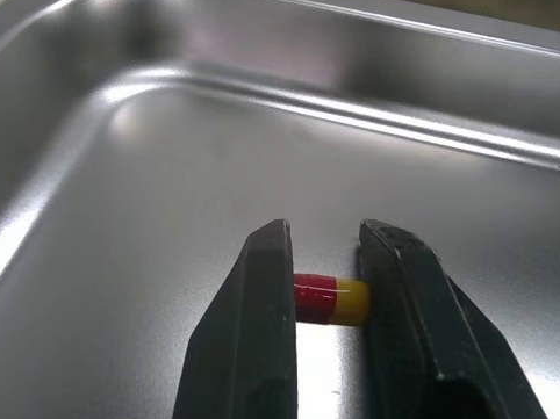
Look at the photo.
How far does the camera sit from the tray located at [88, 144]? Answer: It's 11.5 cm away.
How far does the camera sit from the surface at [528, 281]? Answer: It's 10.1 cm away.
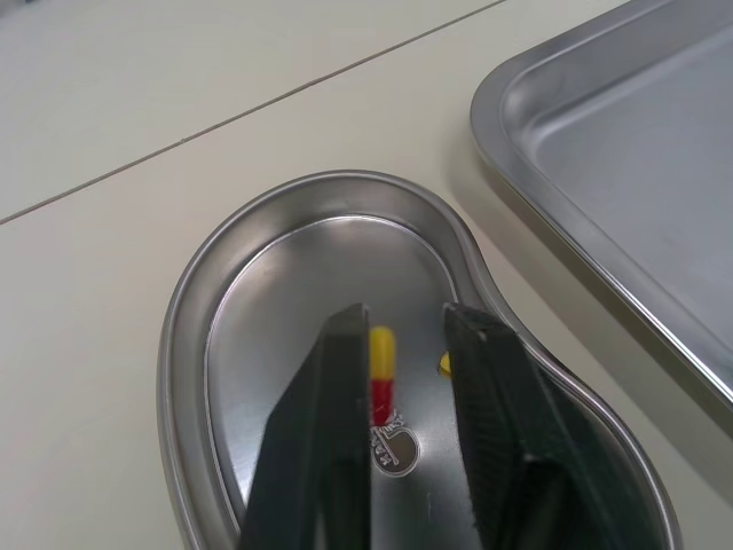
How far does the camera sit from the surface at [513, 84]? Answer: It's 18.0 cm away.
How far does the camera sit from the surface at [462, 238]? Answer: It's 15.7 cm away.
